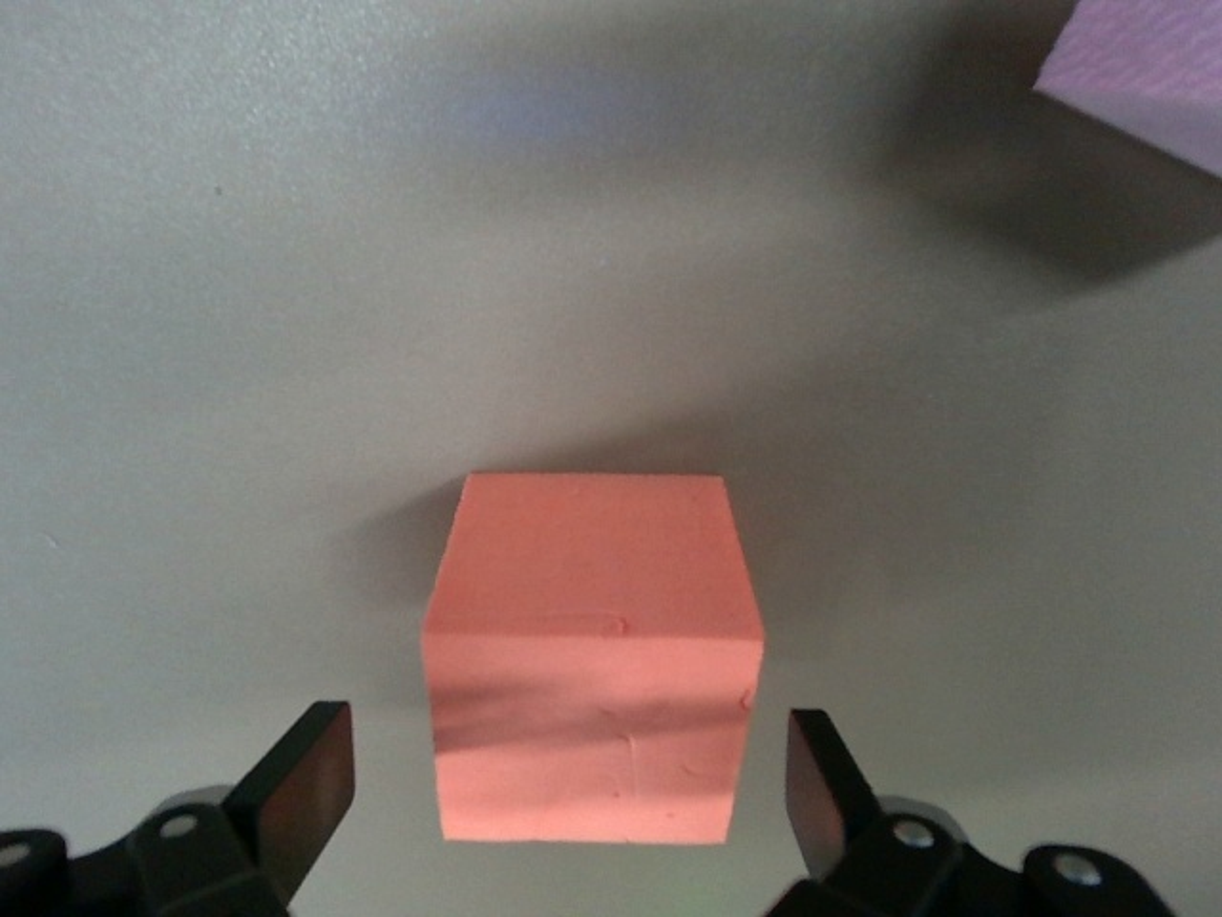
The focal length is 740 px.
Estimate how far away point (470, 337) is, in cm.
16.4
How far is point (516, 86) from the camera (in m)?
0.14
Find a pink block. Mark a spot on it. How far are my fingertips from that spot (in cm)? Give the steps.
Where the fingertips would meet: pixel (570, 746), depth ≈ 16.4 cm
Pink block: pixel (596, 635), depth ≈ 13.3 cm
Ahead = object depth − fingertip depth = 13.3 − 16.4 = -3.1 cm
Right of the fingertips ≈ 0.7 cm
Down from the fingertips ≈ -3.2 cm
Total distance = √(ahead² + right² + down²) = √((-3.1)² + 0.7² + (-3.2)²) = 4.5 cm
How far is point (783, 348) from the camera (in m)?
0.17
